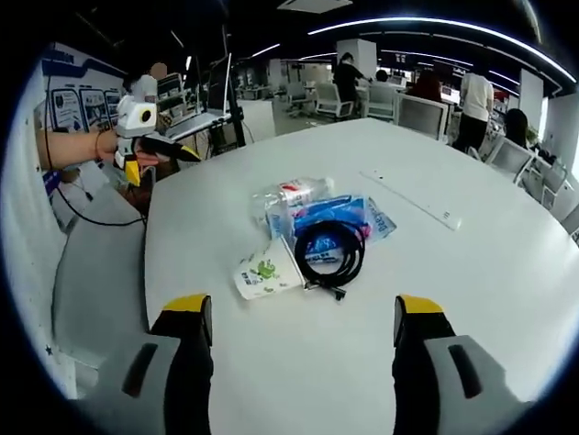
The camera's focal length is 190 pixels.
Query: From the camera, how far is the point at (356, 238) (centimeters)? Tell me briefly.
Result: In this image, the depth of the point at (356, 238) is roughly 29.6 centimeters.
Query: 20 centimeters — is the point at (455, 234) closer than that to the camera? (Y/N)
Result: N
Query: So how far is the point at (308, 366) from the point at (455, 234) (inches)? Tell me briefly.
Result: distance from the point at (308, 366) to the point at (455, 234) is roughly 14.3 inches
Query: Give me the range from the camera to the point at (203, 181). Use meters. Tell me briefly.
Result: The distance between the lens and the point at (203, 181) is 0.551 meters.
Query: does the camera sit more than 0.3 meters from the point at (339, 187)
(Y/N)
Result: Y
